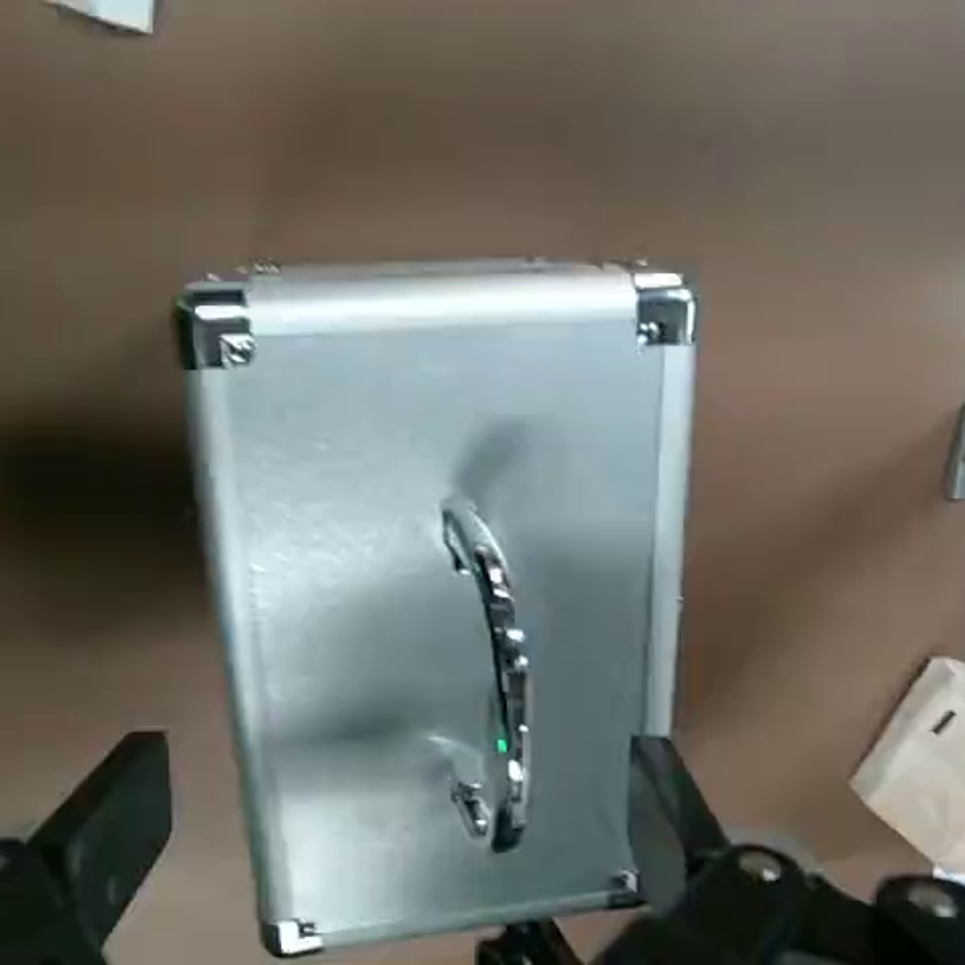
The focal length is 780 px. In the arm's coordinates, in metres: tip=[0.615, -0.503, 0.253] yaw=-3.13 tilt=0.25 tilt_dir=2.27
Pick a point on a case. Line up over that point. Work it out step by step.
Case: at (439, 451)
Where the gripper would land: (375, 563)
Error right in the picture ≈ 0.020 m
Error up in the picture ≈ 0.035 m
Picture right, in the arm's axes = (cos(yaw), sin(yaw)) = (cos(-3.13), sin(-3.13)) = (-1.000, -0.012)
Picture up, in the arm's axes = (-sin(yaw), cos(yaw)) = (0.012, -1.000)
Move = error right × picture right + error up × picture up = 0.020 × (-1.000, -0.012) + 0.035 × (0.012, -1.000) = (-0.020, -0.035) m
Goal = tip + move = (0.615, -0.503) + (-0.020, -0.035) = (0.595, -0.538) m
Distance to move = √((-0.020)² + (-0.035)²) = 0.040 m
Already lined up (within 0.02 m)? 0.040 ≥ 0.02, so no
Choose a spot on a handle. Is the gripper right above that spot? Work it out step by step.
Handle: at (475, 551)
Where the gripper would land: (375, 563)
Error right in the picture ≈ 0.028 m
Error up in the picture ≈ 0.009 m
Picture right, in the arm's axes = (cos(yaw), sin(yaw)) = (cos(-3.13), sin(-3.13)) = (-1.000, -0.012)
Picture up, in the arm's axes = (-sin(yaw), cos(yaw)) = (0.012, -1.000)
Move = error right × picture right + error up × picture up = 0.028 × (-1.000, -0.012) + 0.009 × (0.012, -1.000) = (-0.028, -0.009) m
Goal = tip + move = (0.615, -0.503) + (-0.028, -0.009) = (0.587, -0.512) m
Distance to move = √((-0.028)² + (-0.009)²) = 0.029 m
Lined up (within 0.02 m)? 0.029 ≥ 0.02, so no
